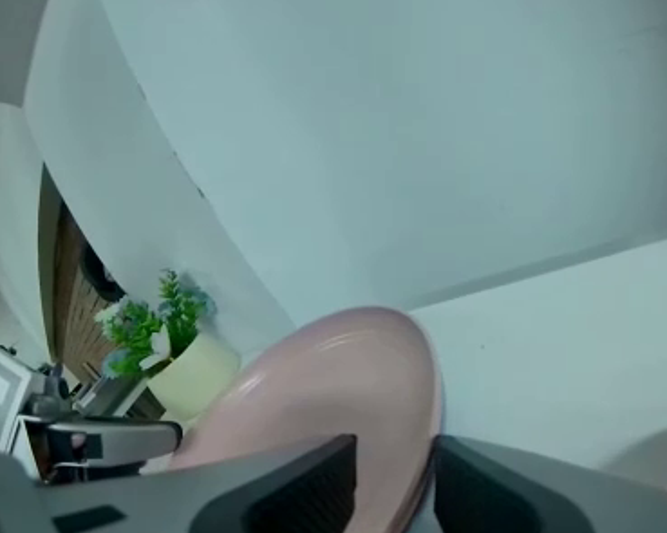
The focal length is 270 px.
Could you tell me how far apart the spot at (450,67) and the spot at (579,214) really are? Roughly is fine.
Approx. 275 millimetres.
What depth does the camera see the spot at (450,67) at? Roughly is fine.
Approx. 300 millimetres.
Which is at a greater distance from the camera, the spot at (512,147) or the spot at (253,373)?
The spot at (512,147).
